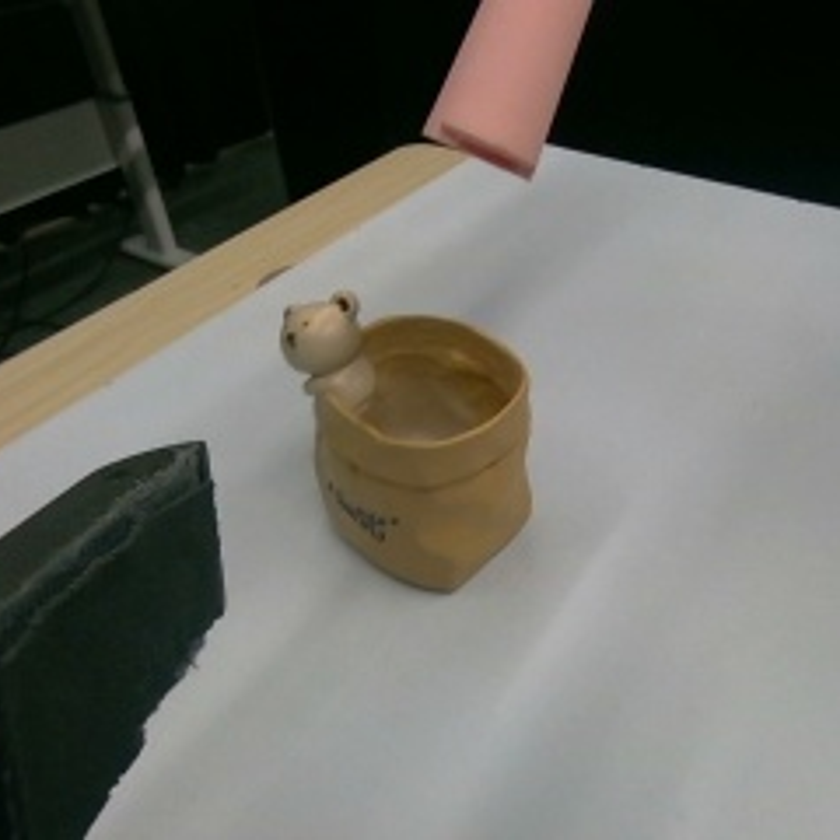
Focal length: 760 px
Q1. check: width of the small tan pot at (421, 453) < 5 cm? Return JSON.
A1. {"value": false}

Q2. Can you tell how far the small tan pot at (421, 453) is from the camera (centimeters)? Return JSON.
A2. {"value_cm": 24.2}

